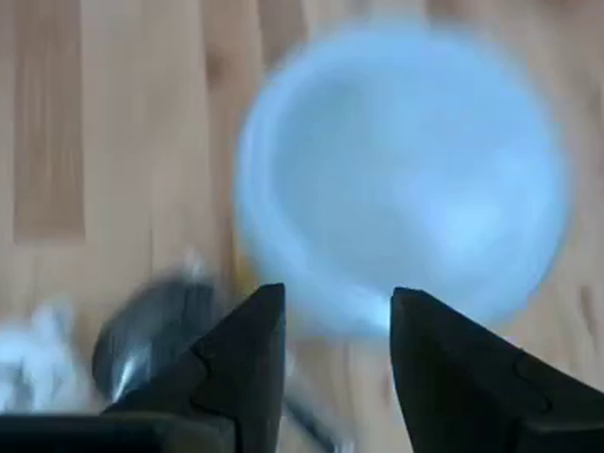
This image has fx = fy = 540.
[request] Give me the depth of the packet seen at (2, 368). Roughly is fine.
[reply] 30 cm
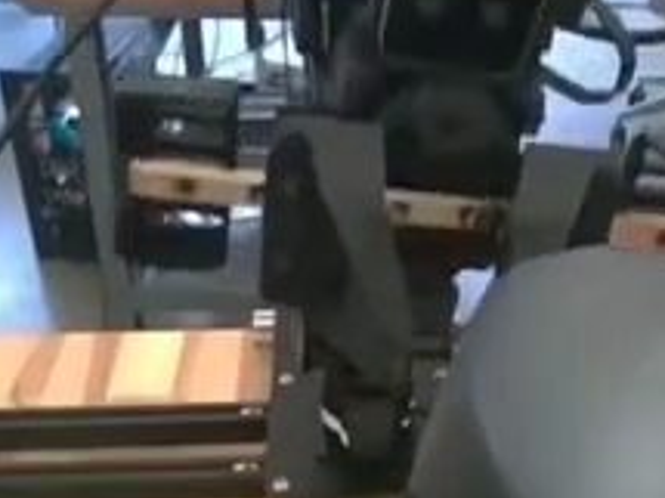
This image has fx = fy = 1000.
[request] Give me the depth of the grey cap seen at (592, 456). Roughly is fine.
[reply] 7 cm
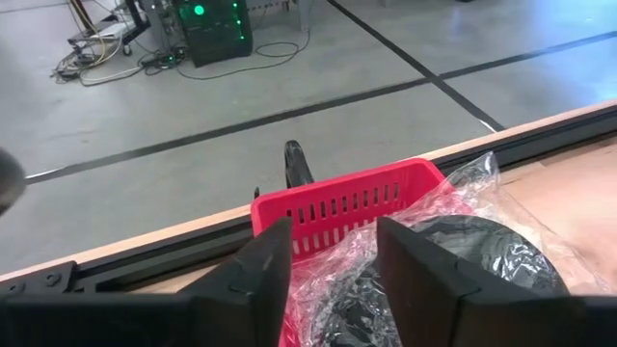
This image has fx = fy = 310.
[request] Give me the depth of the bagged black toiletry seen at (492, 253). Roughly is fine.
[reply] 13 cm
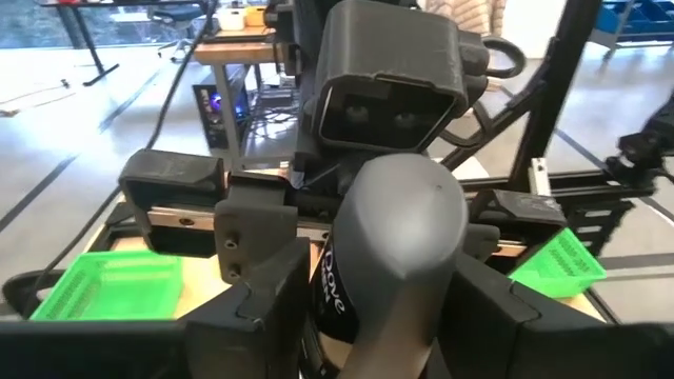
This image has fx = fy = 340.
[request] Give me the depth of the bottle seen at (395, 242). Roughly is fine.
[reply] 7 cm
